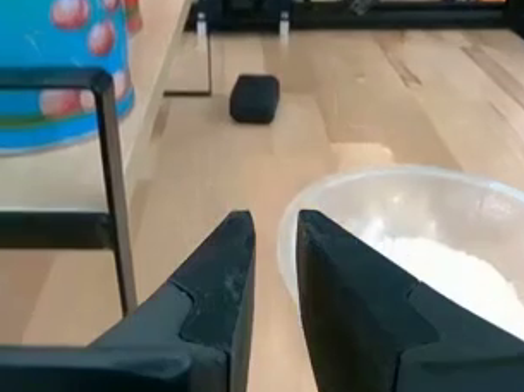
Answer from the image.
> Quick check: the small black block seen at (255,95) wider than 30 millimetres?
yes
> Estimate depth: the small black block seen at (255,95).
Close to 503 millimetres.
